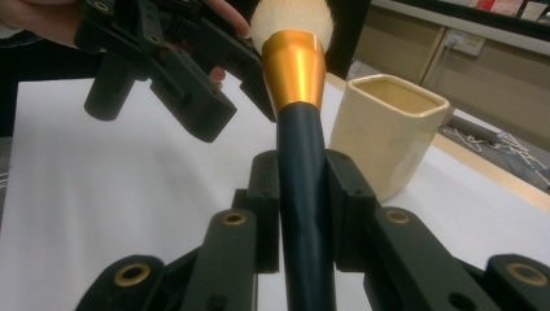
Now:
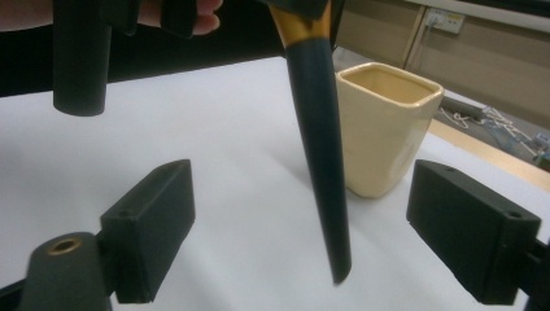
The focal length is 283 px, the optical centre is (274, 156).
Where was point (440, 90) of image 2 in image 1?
[445, 104]
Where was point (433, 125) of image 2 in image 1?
[442, 141]
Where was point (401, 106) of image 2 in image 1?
[406, 116]
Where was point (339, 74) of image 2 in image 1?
[350, 83]
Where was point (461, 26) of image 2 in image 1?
[480, 49]
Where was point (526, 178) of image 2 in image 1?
[529, 200]
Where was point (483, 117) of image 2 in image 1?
[497, 141]
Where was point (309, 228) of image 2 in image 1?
hidden
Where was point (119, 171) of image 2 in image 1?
[138, 156]
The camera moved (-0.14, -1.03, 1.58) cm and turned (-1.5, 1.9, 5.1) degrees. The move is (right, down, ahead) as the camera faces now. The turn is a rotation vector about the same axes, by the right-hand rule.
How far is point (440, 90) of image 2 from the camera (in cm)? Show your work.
In image 1: (445, 104)
Lens distortion: small
Corrected for the turn = (445, 104) rotated by (1.5, -1.9, -5.1) degrees = (428, 83)
Parallax in x = 428 − 440 = -12 px
Pixels from centre = 428 − 274 = 154 px
Depth = (focal length × move right − pixels from centre × move ahead) / parallax = (283 × (-0.14) − 154 × 1.58) / (-12) = (-39.62 − 243.32) / (-12) = -282.94 / (-12) = 23.6 cm
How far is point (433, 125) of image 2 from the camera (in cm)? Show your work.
In image 1: (442, 141)
Lens distortion: small
Corrected for the turn = (442, 141) rotated by (1.5, -1.9, -5.1) degrees = (428, 120)
Parallax in x = 428 − 433 = -5 px, too small to triangulate
Estimated depth ≈ 46.3 cm
